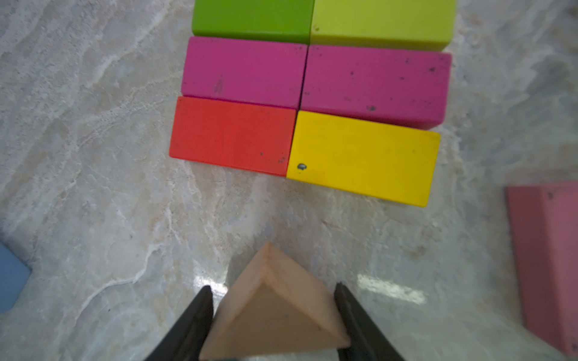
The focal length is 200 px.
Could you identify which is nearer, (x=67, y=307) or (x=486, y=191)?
(x=486, y=191)

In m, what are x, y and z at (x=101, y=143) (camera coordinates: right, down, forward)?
(-0.108, -0.021, 0.125)

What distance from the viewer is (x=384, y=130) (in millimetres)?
89

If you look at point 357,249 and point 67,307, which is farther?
point 67,307

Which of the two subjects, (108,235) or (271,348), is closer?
(271,348)

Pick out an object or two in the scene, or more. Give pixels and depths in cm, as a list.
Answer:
- marble counter (93, 218): 12.3 cm

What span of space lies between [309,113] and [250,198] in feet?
0.169

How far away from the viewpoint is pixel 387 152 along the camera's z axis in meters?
0.089

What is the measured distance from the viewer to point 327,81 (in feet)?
0.308

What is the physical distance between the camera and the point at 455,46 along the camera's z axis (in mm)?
101

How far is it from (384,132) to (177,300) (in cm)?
13.5

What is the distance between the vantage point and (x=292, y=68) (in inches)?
3.79

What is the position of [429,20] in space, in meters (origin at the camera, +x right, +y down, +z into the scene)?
(0.067, -0.065, 0.089)

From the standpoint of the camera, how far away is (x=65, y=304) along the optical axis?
12.3 cm

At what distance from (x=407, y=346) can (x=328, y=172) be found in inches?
3.47

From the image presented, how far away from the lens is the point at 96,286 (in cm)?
12.1

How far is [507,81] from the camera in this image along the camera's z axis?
0.097 m

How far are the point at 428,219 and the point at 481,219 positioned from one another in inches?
0.91
